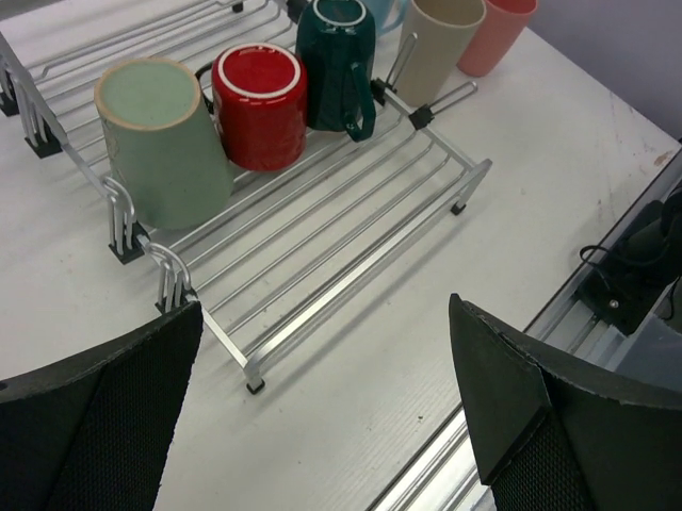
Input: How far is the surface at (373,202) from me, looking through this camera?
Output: It's roughly 472 mm from the lens.
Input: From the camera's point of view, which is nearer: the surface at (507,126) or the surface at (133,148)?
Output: That's the surface at (133,148).
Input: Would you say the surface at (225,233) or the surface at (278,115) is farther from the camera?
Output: My answer is the surface at (225,233).
